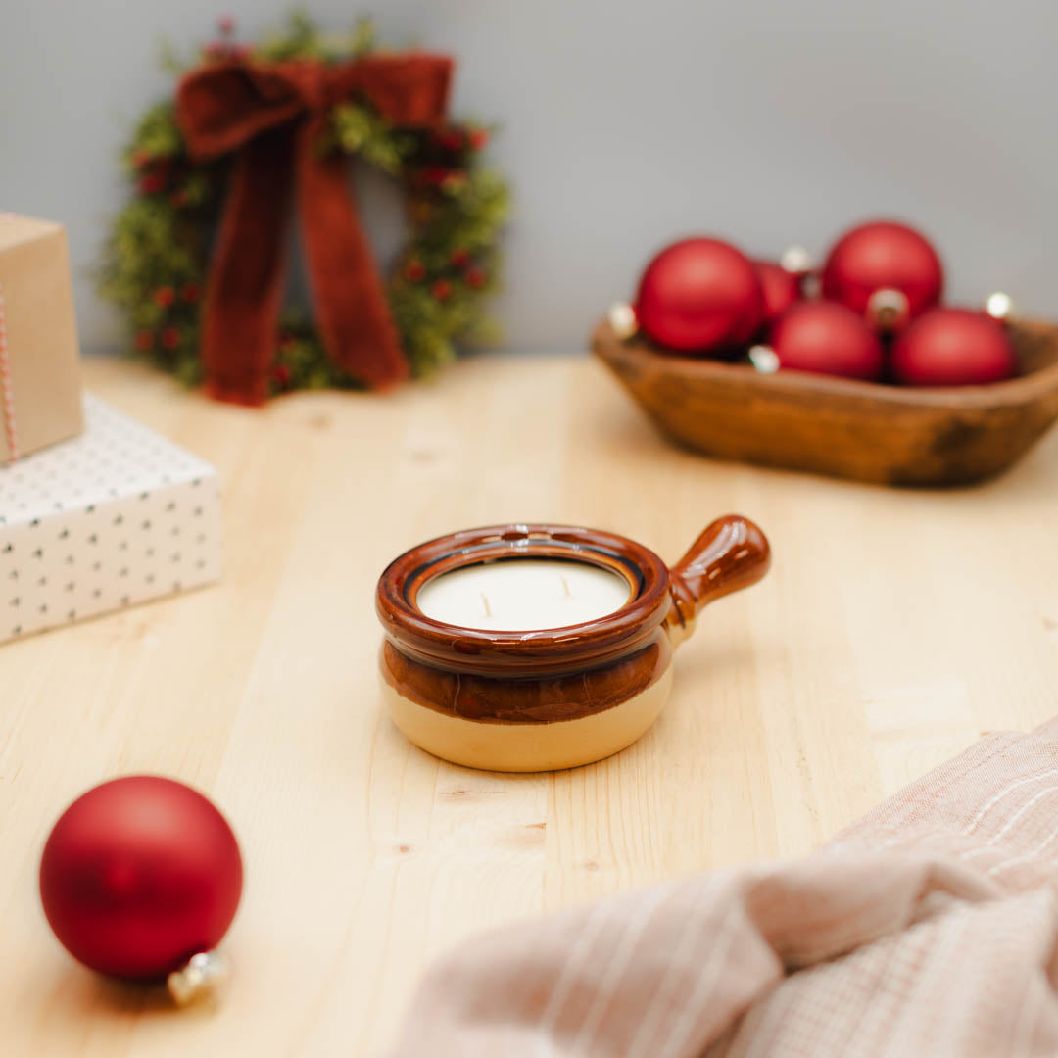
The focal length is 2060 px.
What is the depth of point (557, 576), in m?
0.827
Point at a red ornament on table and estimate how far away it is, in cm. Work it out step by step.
Pixel: (142, 880)
Endpoints: (119, 780), (177, 997)
Apparent size = √((177 - 119)² + (997 - 780)²) = 225 px
Physical size ≈ 7.3 cm
Distance = focal length · physical size / apparent size = 2060 · 7.3 / 225 = 66.8 cm
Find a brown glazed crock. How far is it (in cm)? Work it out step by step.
Pixel: (551, 664)
Endpoints: (388, 699), (766, 569)
Apparent size = √((766 - 388)² + (699 - 569)²) = 400 px
Physical size ≈ 15.2 cm
Distance = focal length · physical size / apparent size = 2060 · 15.2 / 400 = 78.3 cm
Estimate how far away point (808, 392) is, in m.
1.055
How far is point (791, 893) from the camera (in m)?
0.666
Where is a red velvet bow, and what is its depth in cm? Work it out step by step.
Pixel: (326, 208)
Endpoints: (260, 401), (310, 65)
Apparent size = √((310 - 260)² + (401 - 65)²) = 340 px
Physical size ≈ 20.4 cm
Distance = focal length · physical size / apparent size = 2060 · 20.4 / 340 = 123.6 cm
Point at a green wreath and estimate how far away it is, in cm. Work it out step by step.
Pixel: (197, 196)
Endpoints: (108, 237), (504, 218)
Apparent size = √((504 - 108)² + (237 - 218)²) = 396 px
Physical size ≈ 24.1 cm
Distance = focal length · physical size / apparent size = 2060 · 24.1 / 396 = 125.4 cm
